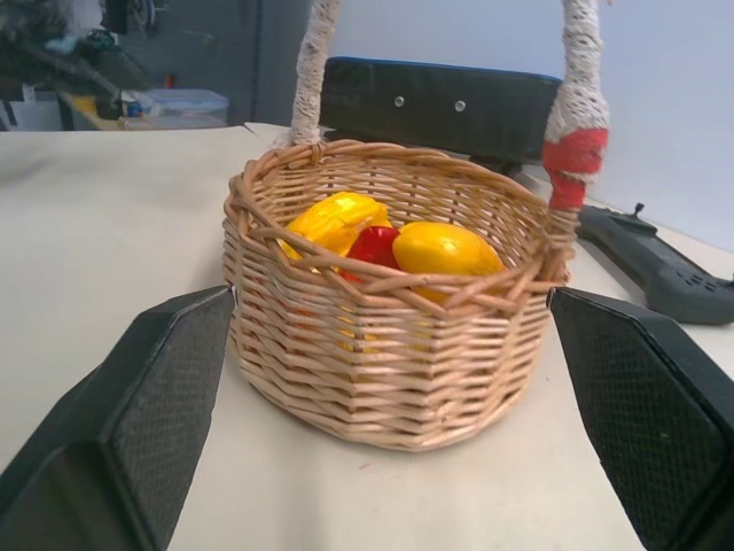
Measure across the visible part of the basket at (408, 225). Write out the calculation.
True size ≈ 16.2 cm
Edges: (224, 225), (575, 225)
Apparent size = 575 − 224 = 351 px
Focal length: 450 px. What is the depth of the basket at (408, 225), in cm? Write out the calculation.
Depth = focal length × true size / apparent size = 450 × 16.2 / 351 = 20.8 cm
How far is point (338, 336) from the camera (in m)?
0.192
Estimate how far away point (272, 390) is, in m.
0.227
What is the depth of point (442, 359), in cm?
18.8
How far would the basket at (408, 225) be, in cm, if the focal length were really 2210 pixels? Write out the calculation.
Depth = focal length × true size / apparent size = 2210 × 16.2 / 351 = 102.0 cm
